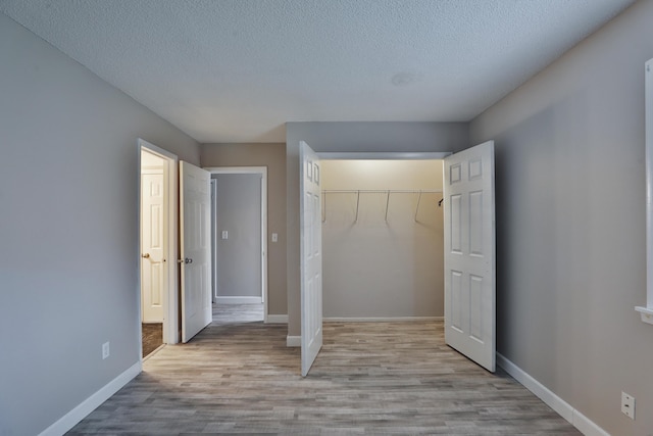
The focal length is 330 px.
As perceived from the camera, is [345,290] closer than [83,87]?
No

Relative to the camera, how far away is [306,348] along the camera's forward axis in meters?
2.80

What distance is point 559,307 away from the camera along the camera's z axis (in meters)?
2.22

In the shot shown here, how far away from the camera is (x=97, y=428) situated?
6.86 feet

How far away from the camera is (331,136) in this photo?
139 inches

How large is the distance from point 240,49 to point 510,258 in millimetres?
2614

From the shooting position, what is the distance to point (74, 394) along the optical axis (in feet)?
6.99

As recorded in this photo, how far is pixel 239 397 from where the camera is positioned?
2.46 meters

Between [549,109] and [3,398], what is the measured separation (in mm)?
3621

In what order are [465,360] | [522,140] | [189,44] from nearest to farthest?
[189,44] → [522,140] → [465,360]

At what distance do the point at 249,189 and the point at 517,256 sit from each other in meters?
4.02

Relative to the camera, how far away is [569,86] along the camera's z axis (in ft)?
6.93

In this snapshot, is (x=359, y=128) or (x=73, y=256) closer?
(x=73, y=256)

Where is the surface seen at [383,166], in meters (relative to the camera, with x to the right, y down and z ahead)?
(0.74, -0.67, 4.38)

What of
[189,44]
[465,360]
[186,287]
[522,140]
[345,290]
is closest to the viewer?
[189,44]

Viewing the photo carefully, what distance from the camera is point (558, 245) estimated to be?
2223 mm

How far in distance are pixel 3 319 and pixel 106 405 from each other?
1061 mm

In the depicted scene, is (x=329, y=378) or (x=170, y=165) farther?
(x=170, y=165)

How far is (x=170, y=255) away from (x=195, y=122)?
1.44 m

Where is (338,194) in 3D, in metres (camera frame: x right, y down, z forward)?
(0.15, -0.31, 4.36)

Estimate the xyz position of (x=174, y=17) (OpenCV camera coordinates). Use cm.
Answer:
(-78, -103, 171)

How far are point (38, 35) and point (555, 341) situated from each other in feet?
12.2

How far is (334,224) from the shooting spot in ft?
14.3
